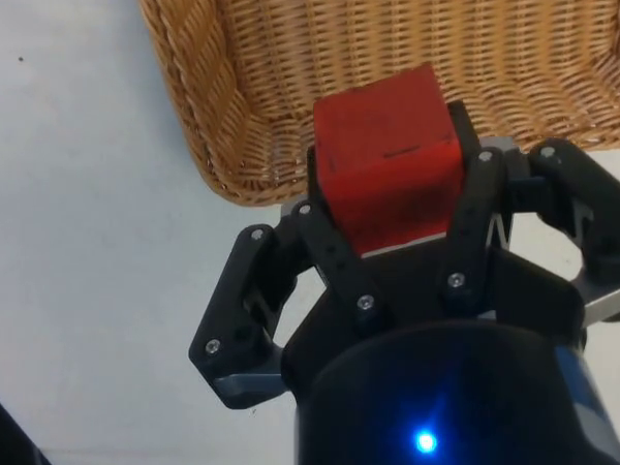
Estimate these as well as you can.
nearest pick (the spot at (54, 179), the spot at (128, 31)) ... The spot at (128, 31)
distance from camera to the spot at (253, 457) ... 71.6 cm
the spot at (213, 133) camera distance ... 37.3 cm
